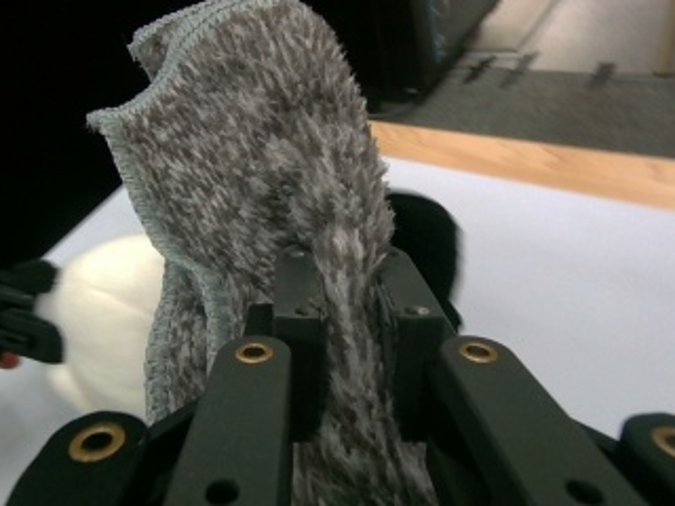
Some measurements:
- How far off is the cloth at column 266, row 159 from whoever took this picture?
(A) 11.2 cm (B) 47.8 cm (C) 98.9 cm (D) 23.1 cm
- (A) 11.2 cm
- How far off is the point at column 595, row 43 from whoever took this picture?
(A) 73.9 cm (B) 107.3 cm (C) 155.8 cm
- (C) 155.8 cm
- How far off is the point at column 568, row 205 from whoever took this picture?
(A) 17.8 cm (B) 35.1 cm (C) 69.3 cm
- (B) 35.1 cm
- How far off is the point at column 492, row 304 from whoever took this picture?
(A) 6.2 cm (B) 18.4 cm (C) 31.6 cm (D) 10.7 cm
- (C) 31.6 cm
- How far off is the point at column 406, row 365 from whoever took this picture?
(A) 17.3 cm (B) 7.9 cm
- (B) 7.9 cm
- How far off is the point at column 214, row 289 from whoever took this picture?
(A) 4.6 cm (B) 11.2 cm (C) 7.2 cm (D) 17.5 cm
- (B) 11.2 cm
